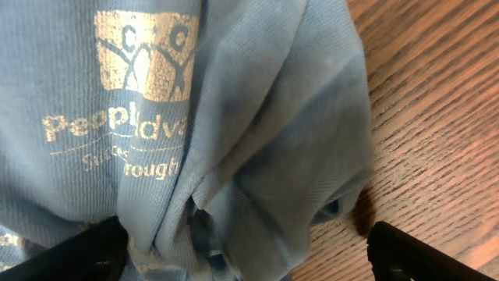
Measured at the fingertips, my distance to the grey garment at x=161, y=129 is 0.05 m.
